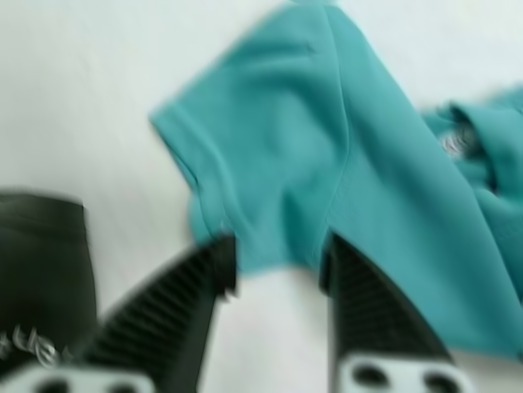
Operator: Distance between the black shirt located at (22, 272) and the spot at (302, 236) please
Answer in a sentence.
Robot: The distance is about 12.9 cm.
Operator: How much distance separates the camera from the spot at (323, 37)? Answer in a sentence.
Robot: I'd say 19.0 cm.
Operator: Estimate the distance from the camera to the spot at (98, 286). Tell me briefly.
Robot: Close to 21.7 cm.
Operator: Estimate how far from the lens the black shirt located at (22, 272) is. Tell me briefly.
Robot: Around 18.7 cm.
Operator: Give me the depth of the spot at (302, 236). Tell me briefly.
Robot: 19.4 cm from the camera.
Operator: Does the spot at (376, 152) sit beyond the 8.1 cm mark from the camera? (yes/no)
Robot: yes
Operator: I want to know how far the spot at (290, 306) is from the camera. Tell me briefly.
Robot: About 20.1 cm.
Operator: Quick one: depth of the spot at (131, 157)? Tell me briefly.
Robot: 21.3 cm.
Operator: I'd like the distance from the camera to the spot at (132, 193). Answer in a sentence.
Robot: It's 21.3 cm away.
